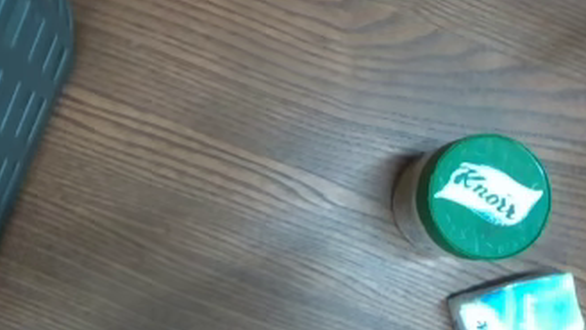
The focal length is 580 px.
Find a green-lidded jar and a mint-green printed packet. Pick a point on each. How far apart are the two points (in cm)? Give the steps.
Green-lidded jar: pixel (472, 202), depth ~ 29.4 cm
Mint-green printed packet: pixel (520, 323), depth ~ 35.0 cm
Gap across the image ~ 8.6 cm
Depth gap = 35.0 - 29.4 = 5.6 cm
Distance = sqrt(gap across the image**2 + depth gap**2) = sqrt(8.6**2 + 5.6**2) = 10.3 cm
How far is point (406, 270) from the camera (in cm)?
37.5
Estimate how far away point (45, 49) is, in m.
0.290
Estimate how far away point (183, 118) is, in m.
0.368
